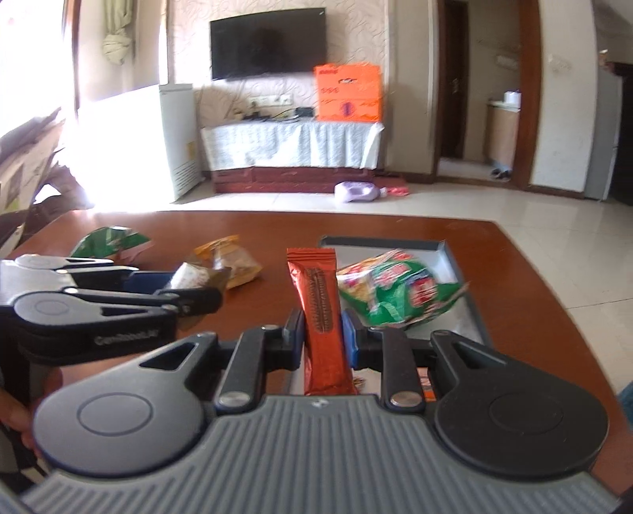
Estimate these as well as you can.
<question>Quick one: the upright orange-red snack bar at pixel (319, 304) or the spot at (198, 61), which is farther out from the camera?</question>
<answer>spot at (198, 61)</answer>
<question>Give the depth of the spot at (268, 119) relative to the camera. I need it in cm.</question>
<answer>192.9</answer>
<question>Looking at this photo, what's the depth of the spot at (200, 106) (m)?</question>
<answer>2.206</answer>
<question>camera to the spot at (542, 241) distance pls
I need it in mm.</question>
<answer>1465</answer>
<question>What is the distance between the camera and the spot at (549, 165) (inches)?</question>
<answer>85.9</answer>
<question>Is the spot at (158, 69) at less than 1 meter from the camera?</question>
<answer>no</answer>
